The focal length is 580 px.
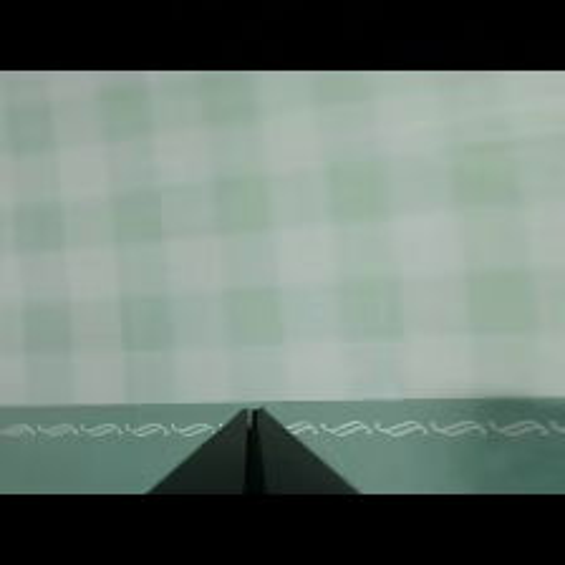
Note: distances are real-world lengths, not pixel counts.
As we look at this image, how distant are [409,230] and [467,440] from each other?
0.149m

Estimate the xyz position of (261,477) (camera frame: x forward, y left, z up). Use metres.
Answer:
(0.167, -0.005, -0.047)

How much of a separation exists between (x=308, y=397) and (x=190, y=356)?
94 millimetres

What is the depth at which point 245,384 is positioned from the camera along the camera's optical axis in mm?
430

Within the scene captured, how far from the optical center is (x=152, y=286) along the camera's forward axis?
0.447 meters

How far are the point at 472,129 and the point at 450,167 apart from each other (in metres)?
0.028

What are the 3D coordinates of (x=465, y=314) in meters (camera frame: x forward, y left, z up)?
(0.395, -0.150, 0.000)

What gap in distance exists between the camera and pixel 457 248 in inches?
15.56

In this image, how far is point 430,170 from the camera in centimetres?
40.0

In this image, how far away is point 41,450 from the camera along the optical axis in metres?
0.465

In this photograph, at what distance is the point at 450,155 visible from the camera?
39.5 centimetres

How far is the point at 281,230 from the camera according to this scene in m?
0.424

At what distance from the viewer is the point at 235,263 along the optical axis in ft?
1.418

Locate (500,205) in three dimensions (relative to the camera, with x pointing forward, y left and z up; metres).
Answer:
(0.388, -0.171, 0.073)

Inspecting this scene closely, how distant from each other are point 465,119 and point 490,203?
5.9cm

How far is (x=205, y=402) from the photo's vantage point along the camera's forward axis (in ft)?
1.431

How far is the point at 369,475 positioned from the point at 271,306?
138 millimetres

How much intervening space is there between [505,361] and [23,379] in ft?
1.192
